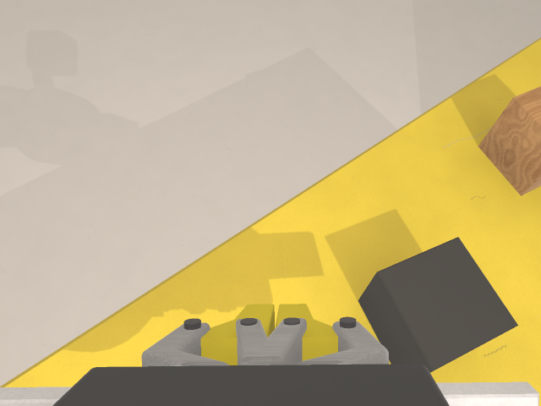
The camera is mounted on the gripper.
The block @ x=434, y=307 is the target. How far do I shift sideways and vertically to align? Measure in cm. Tell me briefly. Answer: Adjust 5.6 centimetres right and 0.4 centimetres up.
So is the point at x=74, y=340 left of the fingers, or right of them? Tell me briefly. Answer: Looks like left.
Please estimate how far the block @ x=434, y=307 lies ahead of the gripper tips along its pointing axis. Measure in cm. Tell me briefly. Answer: That'd be 1.6 centimetres.
Which direction, up or down in its own view, must the hand go to point right at the point at x=74, y=340? Tell me briefly. Answer: Should be down.
How far in front of the tool tip does the point at x=74, y=340 sit along the approach axis, ignoring sideways offset? Measure in cm. Tell me briefly. Answer: About 3.1 centimetres.
